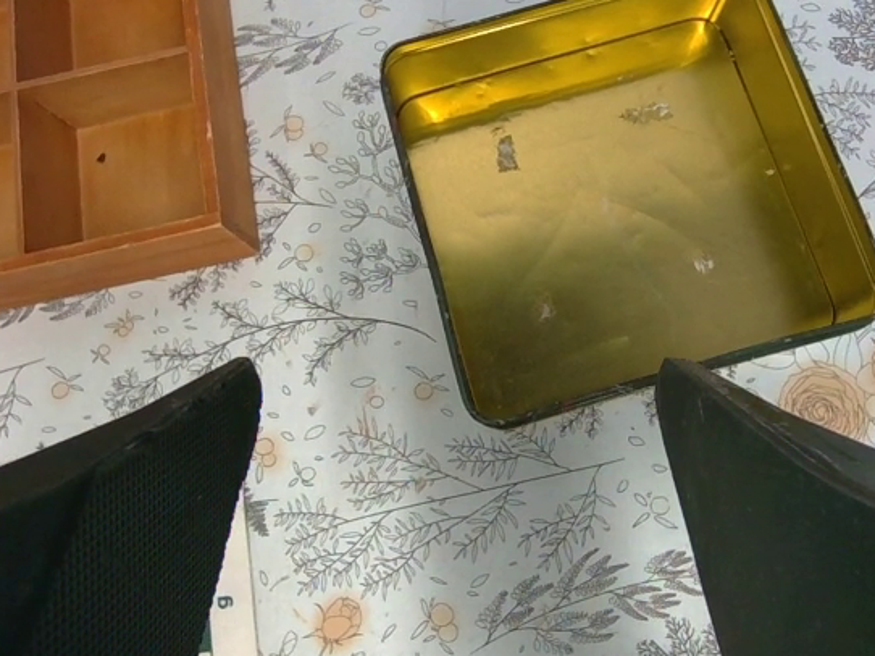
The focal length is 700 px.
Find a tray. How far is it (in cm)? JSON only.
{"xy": [41, 134], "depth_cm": 32.8}
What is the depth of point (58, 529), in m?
0.076
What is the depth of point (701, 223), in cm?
32.6
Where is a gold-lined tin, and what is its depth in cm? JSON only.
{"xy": [644, 228], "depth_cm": 32.8}
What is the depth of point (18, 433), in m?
0.330
